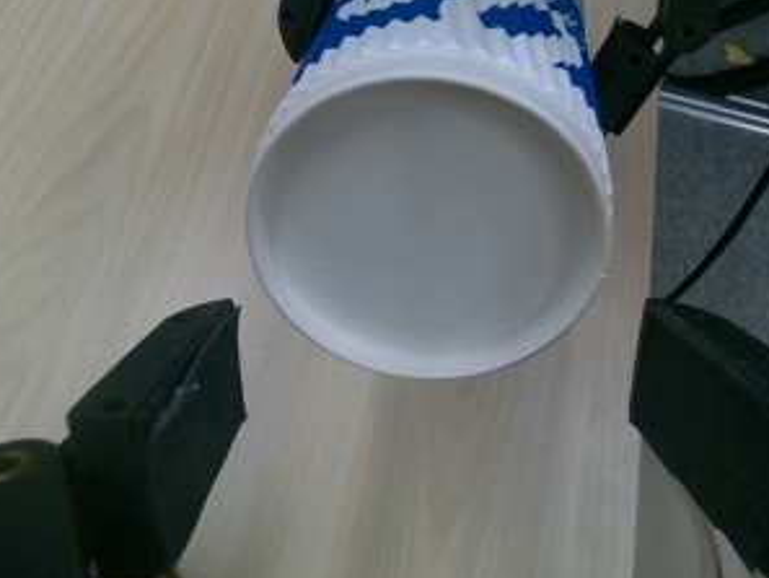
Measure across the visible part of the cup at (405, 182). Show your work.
Actual size ≈ 5.5 cm
Edges: (252, 182), (609, 182)
Apparent size = 609 − 252 = 357 px
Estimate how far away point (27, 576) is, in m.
0.05
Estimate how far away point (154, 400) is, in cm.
7.1
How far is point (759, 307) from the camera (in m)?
1.02
